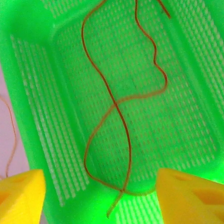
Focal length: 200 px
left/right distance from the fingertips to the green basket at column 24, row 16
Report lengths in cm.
Just about 11.1 cm to the left.
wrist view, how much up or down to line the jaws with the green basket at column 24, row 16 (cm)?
Just 6.5 cm up.
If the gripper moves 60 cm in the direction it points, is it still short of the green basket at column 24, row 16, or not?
No
